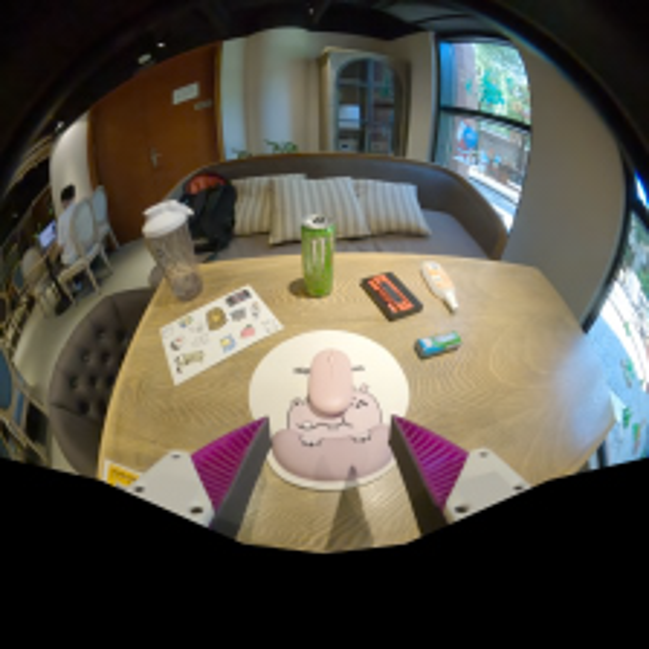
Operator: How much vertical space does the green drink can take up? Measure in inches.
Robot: 5.8 inches
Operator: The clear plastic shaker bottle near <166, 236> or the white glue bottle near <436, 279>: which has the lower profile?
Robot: the white glue bottle
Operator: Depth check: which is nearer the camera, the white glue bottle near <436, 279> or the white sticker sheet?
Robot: the white sticker sheet
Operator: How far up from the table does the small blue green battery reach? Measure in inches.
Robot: 0.9 inches
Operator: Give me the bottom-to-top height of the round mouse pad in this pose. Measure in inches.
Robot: 0.8 inches
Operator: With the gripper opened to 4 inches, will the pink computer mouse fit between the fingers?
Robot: yes
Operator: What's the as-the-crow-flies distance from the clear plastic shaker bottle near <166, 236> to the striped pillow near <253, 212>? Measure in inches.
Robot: 35.5 inches
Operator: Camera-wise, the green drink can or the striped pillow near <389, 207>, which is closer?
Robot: the green drink can
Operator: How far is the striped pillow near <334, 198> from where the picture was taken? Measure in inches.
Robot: 44.6 inches
